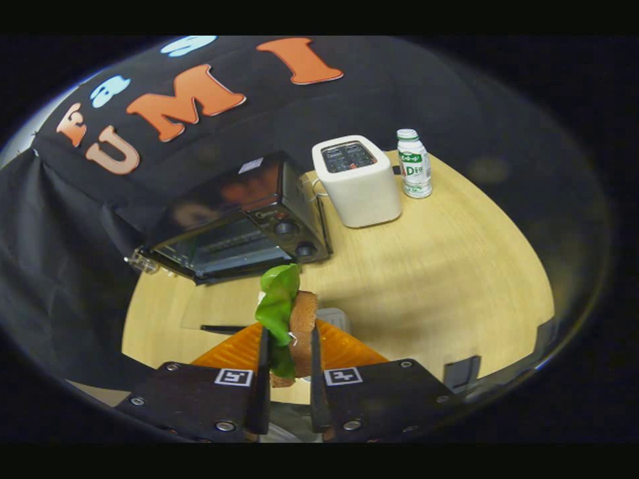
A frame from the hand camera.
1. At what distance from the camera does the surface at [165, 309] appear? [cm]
47.2 cm
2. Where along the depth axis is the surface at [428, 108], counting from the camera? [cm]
53.9 cm
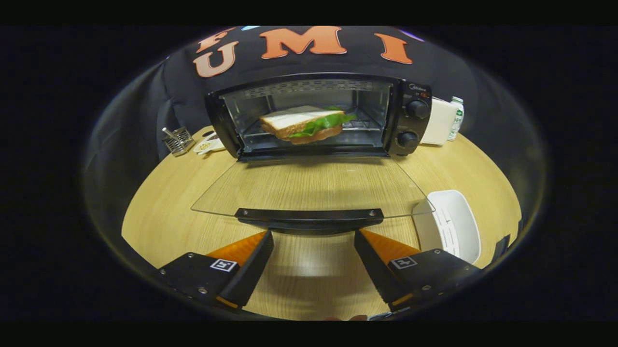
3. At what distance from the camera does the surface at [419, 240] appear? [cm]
15.6 cm
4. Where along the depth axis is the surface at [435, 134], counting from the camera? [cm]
29.0 cm
